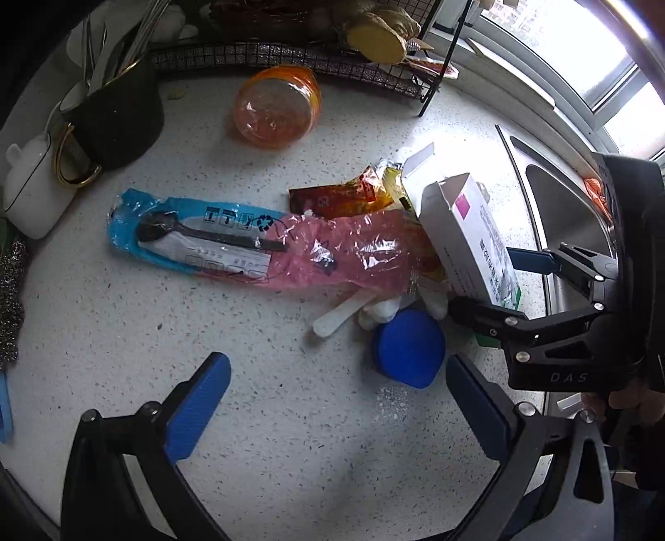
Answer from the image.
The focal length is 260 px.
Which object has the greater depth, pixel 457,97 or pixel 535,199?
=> Pixel 457,97, I'd say.
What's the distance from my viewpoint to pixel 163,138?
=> It's 205 mm away.
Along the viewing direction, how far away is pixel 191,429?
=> Maybe 69 mm.
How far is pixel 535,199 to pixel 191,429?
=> roughly 445 mm
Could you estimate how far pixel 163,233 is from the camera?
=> Around 161 mm.
